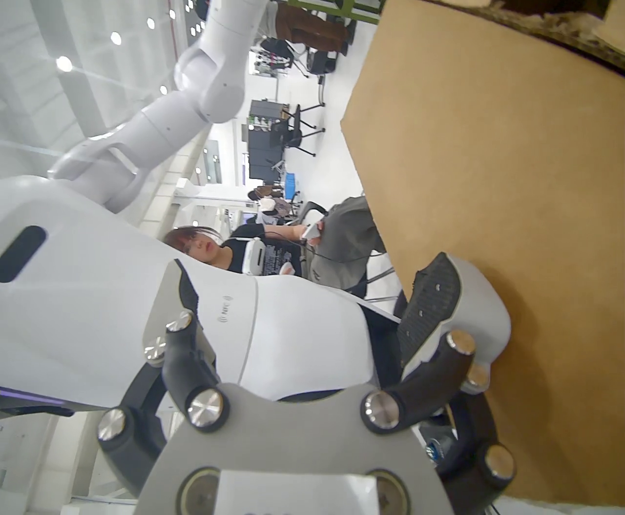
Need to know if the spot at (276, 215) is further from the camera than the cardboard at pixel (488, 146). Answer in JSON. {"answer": true}
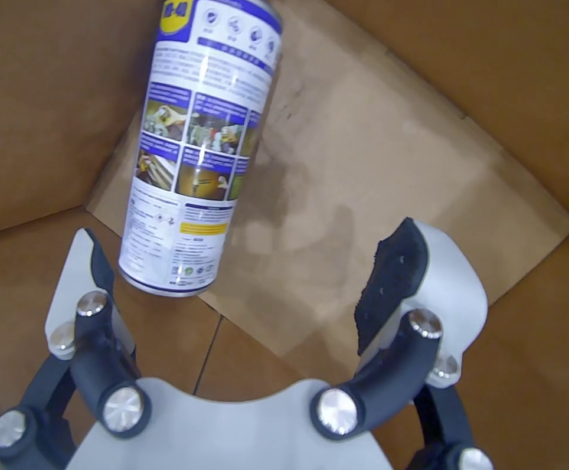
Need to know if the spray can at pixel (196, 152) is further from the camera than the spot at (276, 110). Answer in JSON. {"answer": false}
